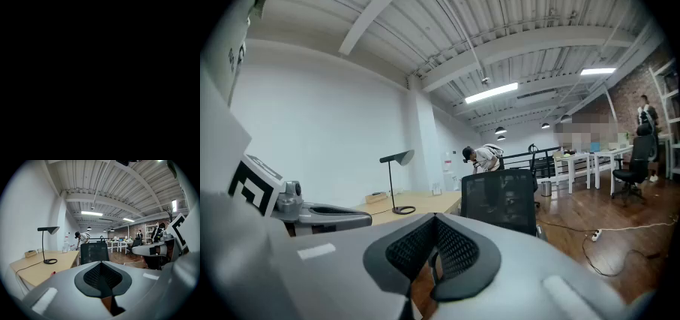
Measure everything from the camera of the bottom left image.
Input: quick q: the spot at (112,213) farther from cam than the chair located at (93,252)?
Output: Yes.
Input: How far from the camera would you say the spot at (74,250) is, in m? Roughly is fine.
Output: 3.12 m.
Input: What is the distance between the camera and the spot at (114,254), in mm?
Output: 2821 mm.
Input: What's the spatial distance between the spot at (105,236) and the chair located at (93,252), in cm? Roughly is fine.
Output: 478 cm.
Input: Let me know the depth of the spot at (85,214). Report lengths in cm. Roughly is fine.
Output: 335 cm.
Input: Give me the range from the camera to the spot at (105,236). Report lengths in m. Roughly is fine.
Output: 5.50 m.
